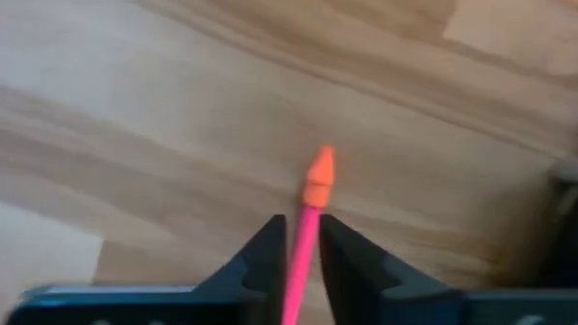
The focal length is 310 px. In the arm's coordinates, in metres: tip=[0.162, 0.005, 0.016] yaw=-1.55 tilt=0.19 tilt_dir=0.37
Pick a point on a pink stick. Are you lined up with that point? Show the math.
Pink stick: pixel (310, 217)
Going straight down, the gripper lands at: (304, 202)
Offset right in the image ≈ 0.003 m
Offset up in the image ≈ -0.007 m
Image right, in the arm's axes = (cos(yaw), sin(yaw)) = (cos(-1.55), sin(-1.55)) = (0.021, -1.000)
Image up, in the arm's axes = (-sin(yaw), cos(yaw)) = (1.000, 0.021)
Move = offset right * image right + offset up * image up = 0.003 * (0.021, -1.000) + (-0.007) * (1.000, 0.021) = (-0.007, -0.003) m
Target = tip + move = (0.162, 0.005) + (-0.007, -0.003) = (0.155, 0.002) m
Length of the move = sqrt((-0.007)^2 + (-0.003)^2) = 0.008 m
Lined up (within 0.02 m)? 0.008 < 0.02, so yes
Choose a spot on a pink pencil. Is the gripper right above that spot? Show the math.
Pink pencil: pixel (320, 174)
Going straight down, the gripper lands at: (304, 202)
Offset right in the image ≈ 0.006 m
Offset up in the image ≈ 0.013 m
Image right, in the arm's axes = (cos(yaw), sin(yaw)) = (cos(-1.55), sin(-1.55)) = (0.021, -1.000)
Image up, in the arm's axes = (-sin(yaw), cos(yaw)) = (1.000, 0.021)
Move = offset right * image right + offset up * image up = 0.006 * (0.021, -1.000) + 0.013 * (1.000, 0.021) = (0.013, -0.006) m
Target = tip + move = (0.162, 0.005) + (0.013, -0.006) = (0.175, -0.001) m
Length of the move = sqrt(0.013^2 + (-0.006)^2) = 0.014 m
Lined up (within 0.02 m)? 0.014 < 0.02, so yes
